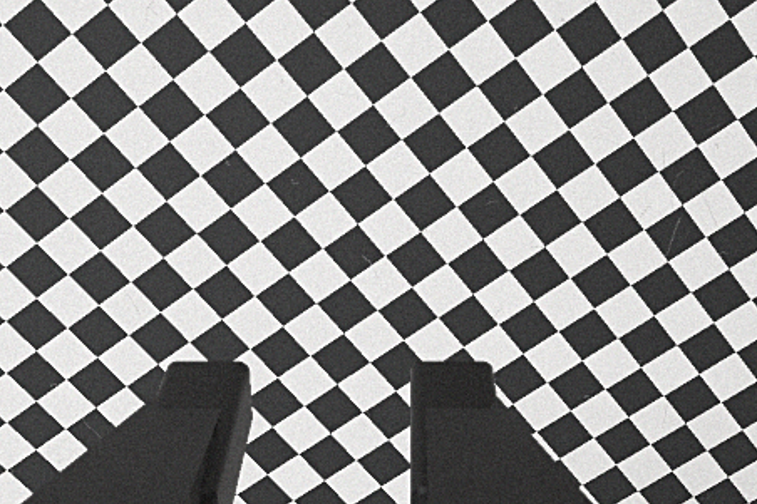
Which way should the end effector shift to line up with the spot at pixel (300, 208), left or right?
I'd say left.
How far forward until the jaws are level with the spot at pixel (300, 208)? A rough figure will do.
Looks like 5 inches.
